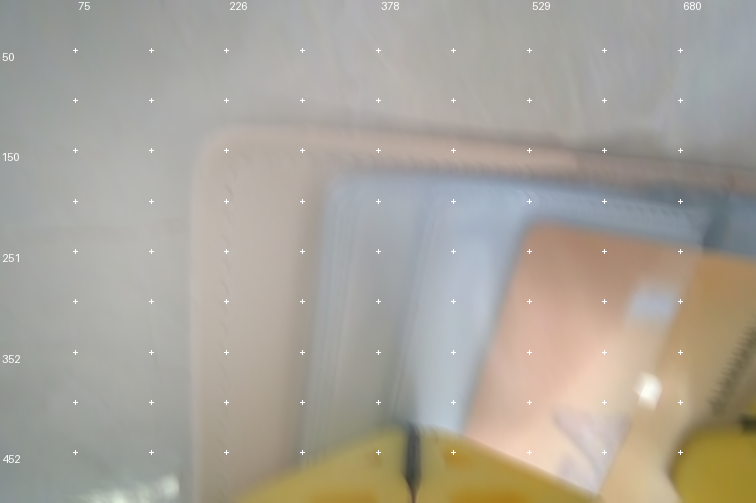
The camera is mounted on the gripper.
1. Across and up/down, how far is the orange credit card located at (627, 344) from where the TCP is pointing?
Right: 39 millimetres, up: 18 millimetres.
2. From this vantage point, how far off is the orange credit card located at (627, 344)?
94 millimetres.
